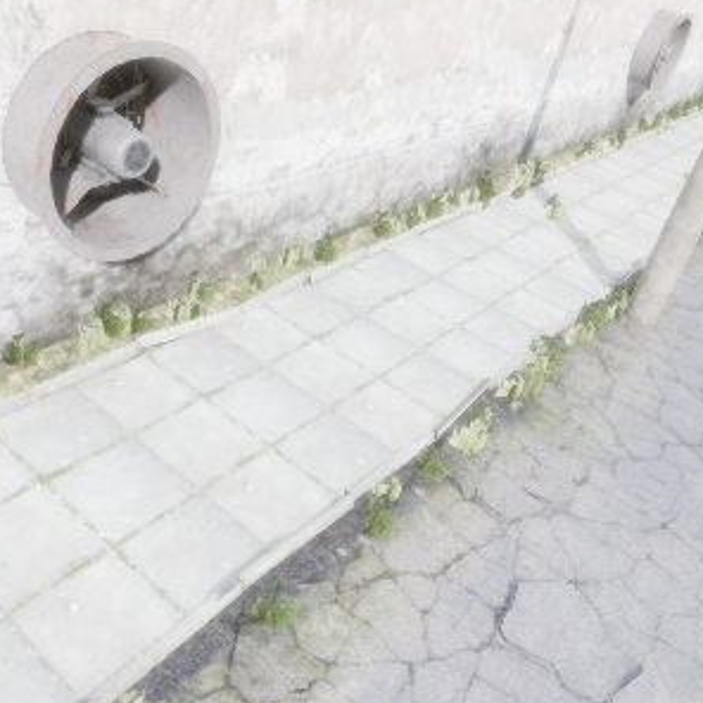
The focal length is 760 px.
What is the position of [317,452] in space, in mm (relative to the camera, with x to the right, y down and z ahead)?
(-378, 1039, 8022)

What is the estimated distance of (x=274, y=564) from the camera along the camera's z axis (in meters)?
6.66

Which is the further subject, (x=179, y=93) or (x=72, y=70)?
(x=179, y=93)

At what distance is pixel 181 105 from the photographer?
7.89m

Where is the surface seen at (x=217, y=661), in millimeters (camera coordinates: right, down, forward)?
(-1030, 2332, 5848)

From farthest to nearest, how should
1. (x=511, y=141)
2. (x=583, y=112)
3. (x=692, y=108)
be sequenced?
(x=692, y=108) → (x=583, y=112) → (x=511, y=141)

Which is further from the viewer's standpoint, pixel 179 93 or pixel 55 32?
pixel 179 93

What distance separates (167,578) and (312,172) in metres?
6.46

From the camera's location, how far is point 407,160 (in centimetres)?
1300

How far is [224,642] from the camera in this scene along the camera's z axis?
5.99m

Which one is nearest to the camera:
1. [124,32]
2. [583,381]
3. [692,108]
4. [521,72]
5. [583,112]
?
[124,32]

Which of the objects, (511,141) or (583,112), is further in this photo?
(583,112)

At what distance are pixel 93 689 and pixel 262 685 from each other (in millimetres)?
1196

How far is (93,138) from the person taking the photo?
23.4 feet

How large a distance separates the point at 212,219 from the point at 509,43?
7.53 metres

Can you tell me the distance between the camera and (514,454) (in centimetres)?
874

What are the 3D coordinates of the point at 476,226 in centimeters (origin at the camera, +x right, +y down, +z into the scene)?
(227, -233, 1405)

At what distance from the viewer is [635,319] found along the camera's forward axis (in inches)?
478

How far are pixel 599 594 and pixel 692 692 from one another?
1.03 meters

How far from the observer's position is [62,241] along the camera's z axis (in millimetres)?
6946

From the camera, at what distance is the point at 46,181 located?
21.2 feet

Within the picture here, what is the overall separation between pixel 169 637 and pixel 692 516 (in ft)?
19.0

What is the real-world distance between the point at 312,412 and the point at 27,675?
3.99 meters
